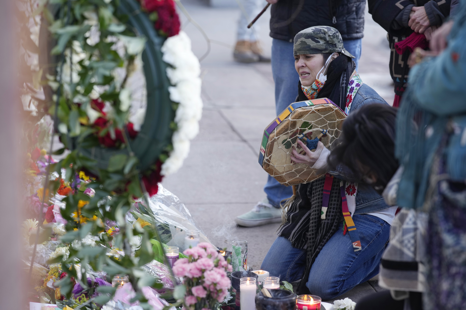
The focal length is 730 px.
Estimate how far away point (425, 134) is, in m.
2.12
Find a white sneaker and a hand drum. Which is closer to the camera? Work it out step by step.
White sneaker: pixel (260, 215), depth ≈ 378.0 cm
Hand drum: pixel (290, 133), depth ≈ 295.0 cm
Comparison: 295.0 < 378.0
Answer: hand drum
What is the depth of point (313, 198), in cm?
312.7
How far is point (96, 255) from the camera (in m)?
2.29
